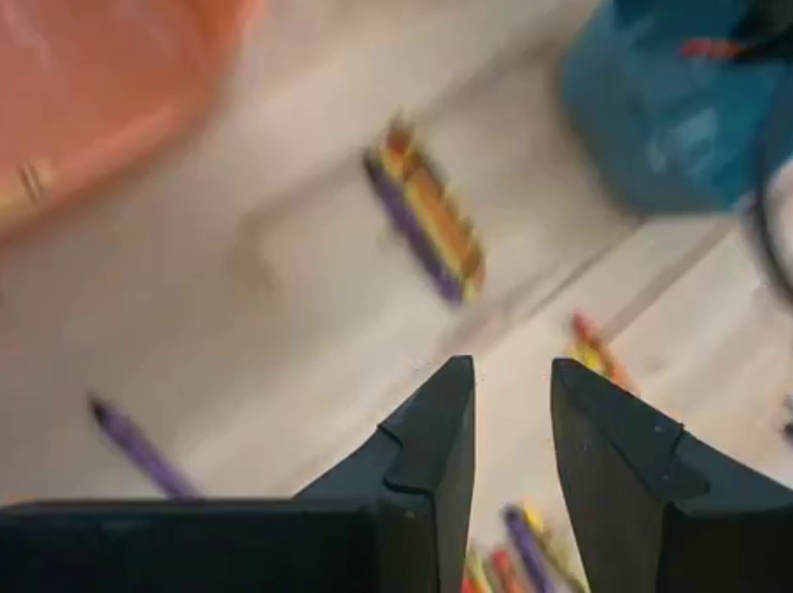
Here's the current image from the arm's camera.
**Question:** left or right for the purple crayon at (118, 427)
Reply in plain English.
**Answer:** I'd say left.

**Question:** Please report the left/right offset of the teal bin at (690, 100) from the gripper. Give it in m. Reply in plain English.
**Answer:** Maybe 0.142 metres to the right.

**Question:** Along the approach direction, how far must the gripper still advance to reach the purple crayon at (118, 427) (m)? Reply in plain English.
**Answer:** 0.115 metres along the approach axis.

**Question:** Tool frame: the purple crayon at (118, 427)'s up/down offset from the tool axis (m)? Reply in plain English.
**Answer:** Should be 0.090 metres down.

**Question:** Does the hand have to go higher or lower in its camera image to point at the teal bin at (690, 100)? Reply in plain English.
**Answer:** Up, in the camera frame.

